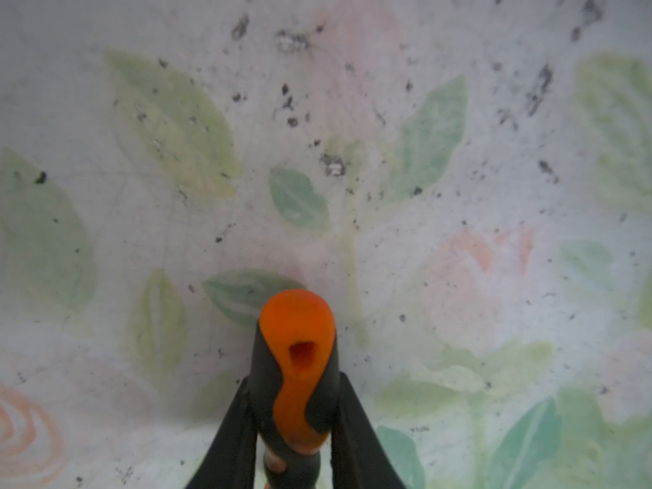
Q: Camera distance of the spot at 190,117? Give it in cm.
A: 7.2 cm.
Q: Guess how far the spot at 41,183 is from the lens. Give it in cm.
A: 6.9 cm.
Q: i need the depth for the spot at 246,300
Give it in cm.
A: 8.8 cm.
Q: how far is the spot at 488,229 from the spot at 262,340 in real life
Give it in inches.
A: 3.1 in.
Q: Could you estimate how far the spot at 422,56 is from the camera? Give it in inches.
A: 3.1 in.
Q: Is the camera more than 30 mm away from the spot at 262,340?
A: Yes.
